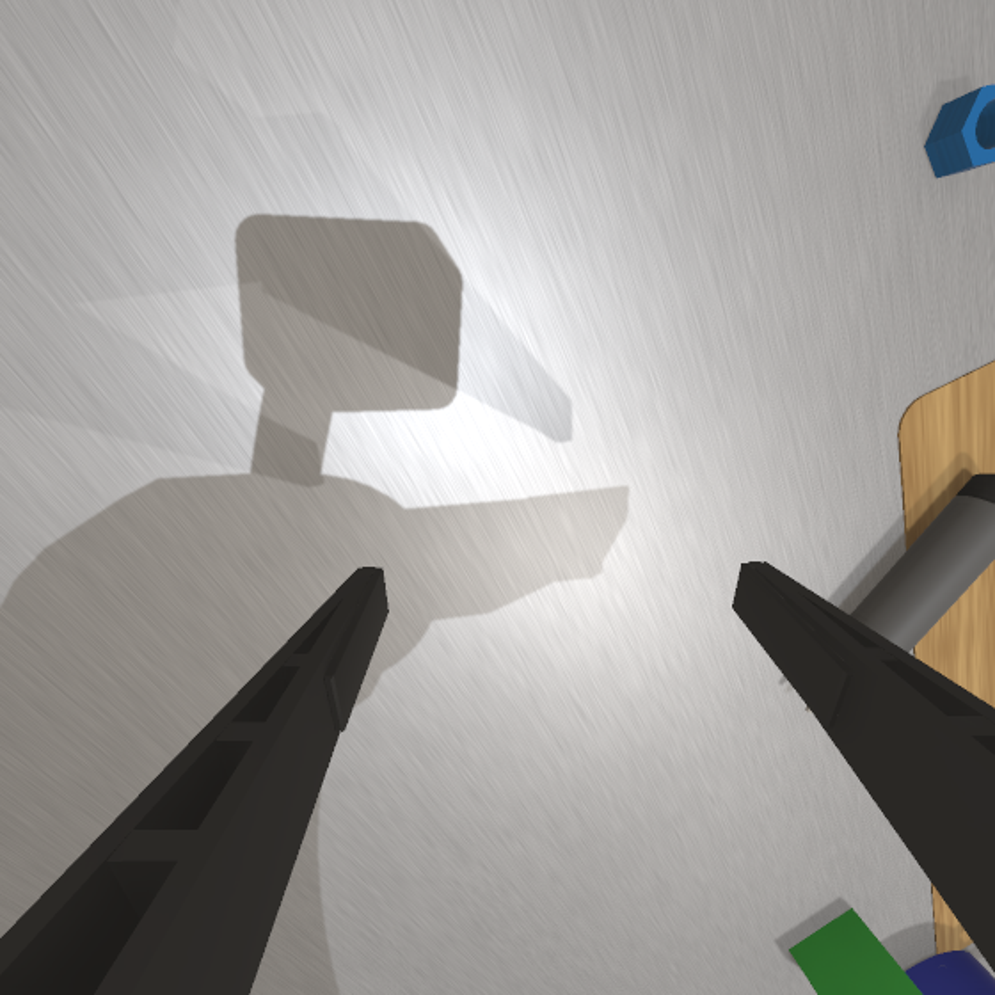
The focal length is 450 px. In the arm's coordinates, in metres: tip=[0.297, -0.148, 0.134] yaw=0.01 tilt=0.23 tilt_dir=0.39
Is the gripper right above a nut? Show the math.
Nut: pixel (958, 134)
Spot straight below the gripper: (509, 512)
Error right in the image ≈ 0.110 m
Error up in the image ≈ 0.089 m
Image right, in the arm's axes = (cos(yaw), sin(yaw)) = (cos(0.01), sin(0.01)) = (1.000, 0.010)
Image up, in the arm's axes = (-sin(yaw), cos(yaw)) = (-0.010, 1.000)
Move = error right · image right + error up · image up = 0.110 · (1.000, 0.010) + 0.089 · (-0.010, 1.000) = (0.109, 0.090) m
Goal = tip + move = (0.297, -0.148) + (0.109, 0.090) = (0.406, -0.058) m
Distance to move = √(0.109² + 0.090²) = 0.141 m
Lined up (within 0.02 m)? 0.141 ≥ 0.02, so no
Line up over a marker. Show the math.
Marker: pixel (935, 567)
Spot straight below the gripper: (509, 512)
Error right in the image ≈ 0.135 m
Error up in the image ≈ -0.025 m
Image right, in the arm's axes = (cos(yaw), sin(yaw)) = (cos(0.01), sin(0.01)) = (1.000, 0.010)
Image up, in the arm's axes = (-sin(yaw), cos(yaw)) = (-0.010, 1.000)
Move = error right · image right + error up · image up = 0.135 · (1.000, 0.010) + (-0.025) · (-0.010, 1.000) = (0.135, -0.024) m
Goal = tip + move = (0.297, -0.148) + (0.135, -0.024) = (0.432, -0.172) m
Distance to move = √(0.135² + (-0.024)²) = 0.137 m
Lined up before the move (within 0.02 m)? 0.137 ≥ 0.02, so no
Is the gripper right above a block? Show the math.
Block: pixel (850, 960)
Spot straight below the gripper: (509, 512)
Error right in the image ≈ 0.157 m
Error up in the image ≈ -0.230 m
Image right, in the arm's axes = (cos(yaw), sin(yaw)) = (cos(0.01), sin(0.01)) = (1.000, 0.010)
Image up, in the arm's axes = (-sin(yaw), cos(yaw)) = (-0.010, 1.000)
Move = error right · image right + error up · image up = 0.157 · (1.000, 0.010) + (-0.230) · (-0.010, 1.000) = (0.159, -0.228) m
Goal = tip + move = (0.297, -0.148) + (0.159, -0.228) = (0.456, -0.376) m
Distance to move = √(0.159² + (-0.228)²) = 0.278 m
Lined up (within 0.02 m)? 0.278 ≥ 0.02, so no
